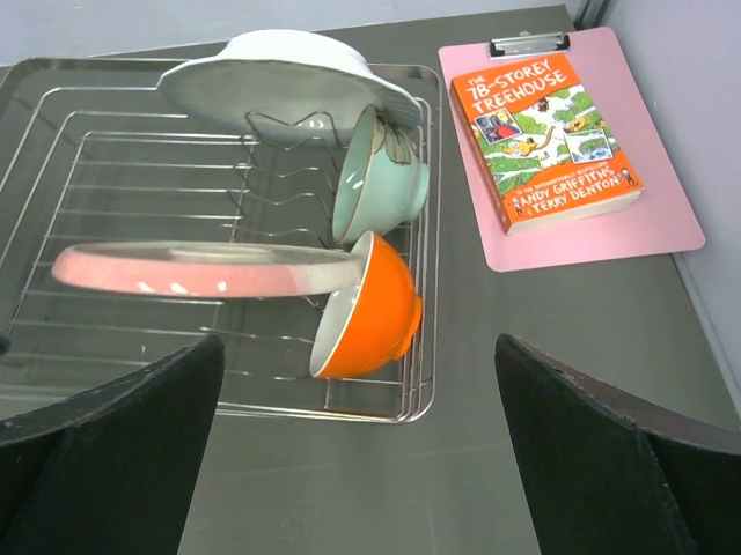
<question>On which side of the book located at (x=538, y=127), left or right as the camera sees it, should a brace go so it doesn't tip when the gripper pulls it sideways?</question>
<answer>left</answer>
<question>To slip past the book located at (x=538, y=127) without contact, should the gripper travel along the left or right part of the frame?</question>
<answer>left</answer>
